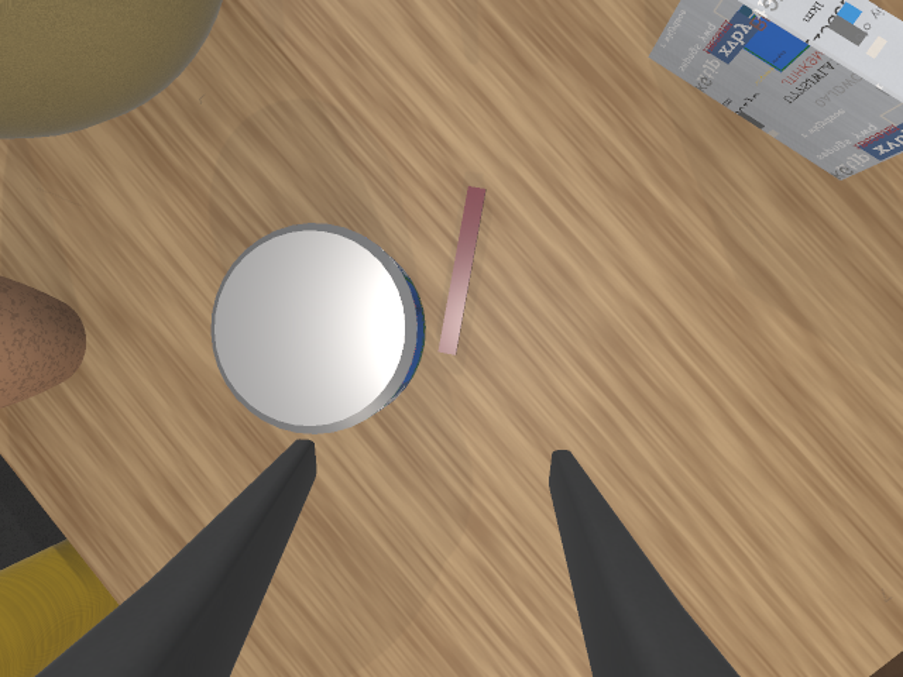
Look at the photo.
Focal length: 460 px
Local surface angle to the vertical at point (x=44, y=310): 13°
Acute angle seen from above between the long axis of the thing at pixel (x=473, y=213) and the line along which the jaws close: 82°
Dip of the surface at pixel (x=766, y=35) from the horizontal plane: 90°
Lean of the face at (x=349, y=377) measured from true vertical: 90°
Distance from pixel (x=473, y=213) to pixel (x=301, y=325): 9 cm
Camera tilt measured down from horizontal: 86°
